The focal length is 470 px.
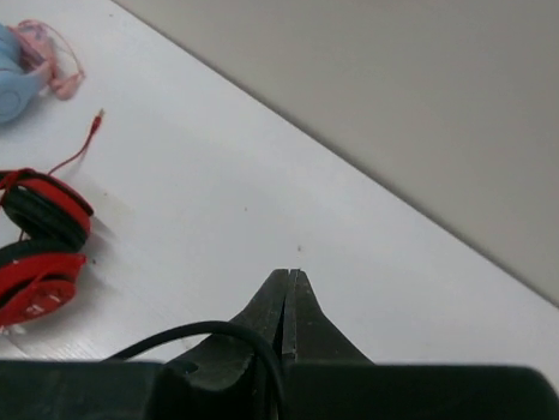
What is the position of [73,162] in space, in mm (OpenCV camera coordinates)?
(-247, -57, 582)

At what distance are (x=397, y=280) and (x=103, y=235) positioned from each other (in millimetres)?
344

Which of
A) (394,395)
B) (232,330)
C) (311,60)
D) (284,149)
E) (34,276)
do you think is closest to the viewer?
(394,395)

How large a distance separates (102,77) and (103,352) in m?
0.370

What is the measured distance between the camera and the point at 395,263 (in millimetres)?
567

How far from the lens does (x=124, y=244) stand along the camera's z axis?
53.8cm

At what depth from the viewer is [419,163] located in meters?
0.550

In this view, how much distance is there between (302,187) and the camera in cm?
60.4

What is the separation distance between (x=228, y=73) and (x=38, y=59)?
0.781 feet

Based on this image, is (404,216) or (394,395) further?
(404,216)

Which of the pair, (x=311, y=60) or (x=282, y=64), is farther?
(x=282, y=64)

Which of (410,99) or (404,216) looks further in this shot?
(404,216)

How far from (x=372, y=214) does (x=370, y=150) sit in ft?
0.264

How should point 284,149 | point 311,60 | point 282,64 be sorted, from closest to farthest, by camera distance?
point 311,60 < point 282,64 < point 284,149

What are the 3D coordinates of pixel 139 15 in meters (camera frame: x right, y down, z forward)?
(-0.206, -0.288, 0.711)

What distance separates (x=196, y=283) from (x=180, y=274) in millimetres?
21

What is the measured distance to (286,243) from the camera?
56.3 cm

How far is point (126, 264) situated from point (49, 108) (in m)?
0.242

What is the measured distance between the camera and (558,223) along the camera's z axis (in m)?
0.476

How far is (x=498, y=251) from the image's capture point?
1.854ft

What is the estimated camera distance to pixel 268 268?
1.785ft

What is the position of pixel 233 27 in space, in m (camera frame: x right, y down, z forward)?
(-0.057, -0.228, 0.596)

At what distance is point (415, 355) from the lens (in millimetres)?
507
